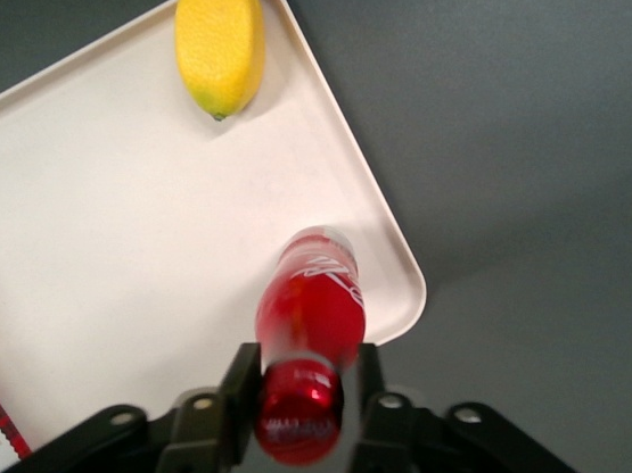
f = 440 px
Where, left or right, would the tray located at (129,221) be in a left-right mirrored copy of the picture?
right
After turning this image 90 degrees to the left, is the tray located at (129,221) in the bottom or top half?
bottom
